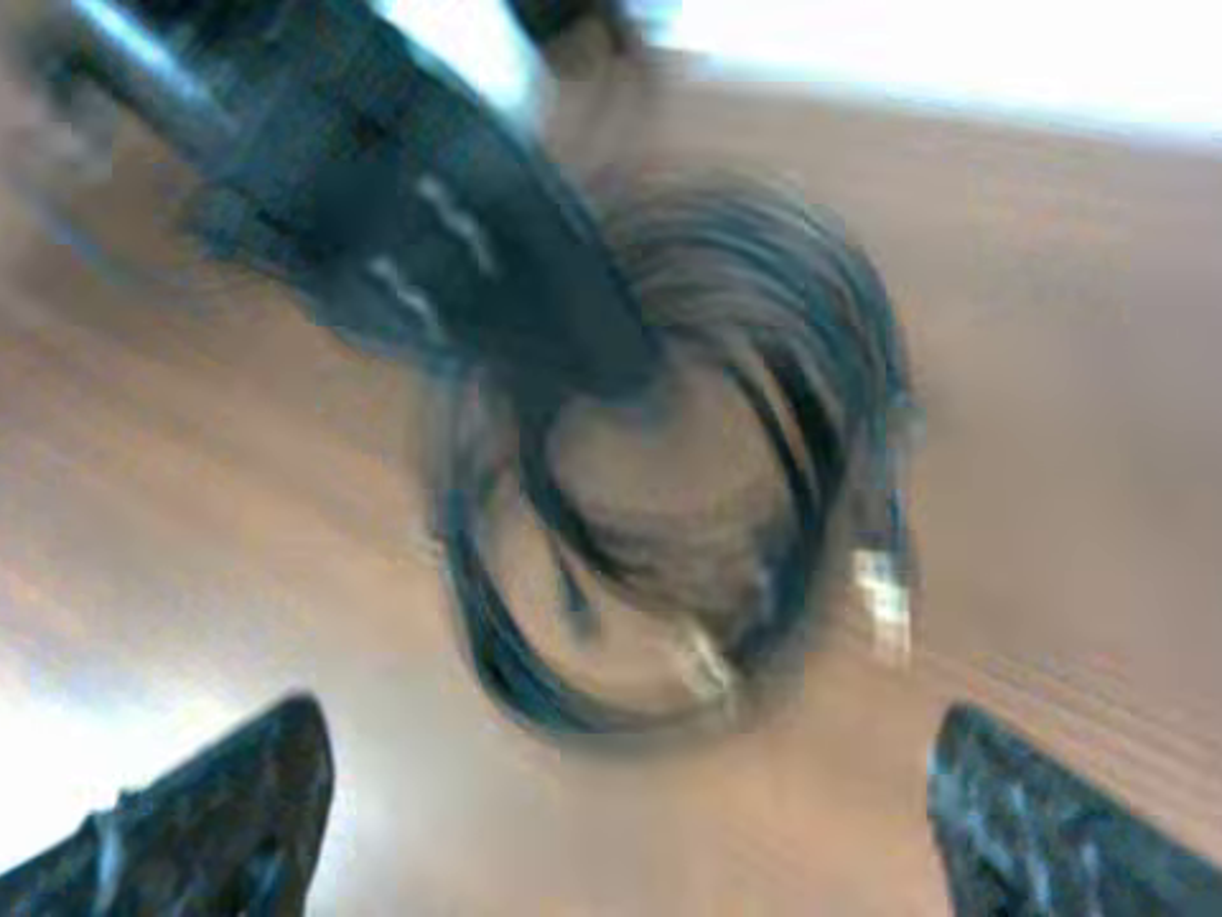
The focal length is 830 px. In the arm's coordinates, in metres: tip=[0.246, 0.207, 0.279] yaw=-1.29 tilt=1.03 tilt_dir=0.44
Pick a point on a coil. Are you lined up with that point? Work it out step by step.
Coil: pixel (693, 459)
Where the gripper would land, going straight down: below the image
Gap right in the image ≈ -0.042 m
Gap up in the image ≈ 0.227 m
Image right, in the arm's axes = (cos(yaw), sin(yaw)) = (cos(-1.29), sin(-1.29)) = (0.277, -0.961)
Image up, in the arm's axes = (-sin(yaw), cos(yaw)) = (0.961, 0.277)
Move = gap right × image right + gap up × image up = -0.042 × (0.277, -0.961) + 0.227 × (0.961, 0.277) = (0.207, 0.103) m
Goal = tip + move = (0.246, 0.207) + (0.207, 0.103) = (0.453, 0.310) m
Distance to move = √(0.207² + 0.103²) = 0.231 m
Lined up (within 0.02 m)? 0.231 ≥ 0.02, so no
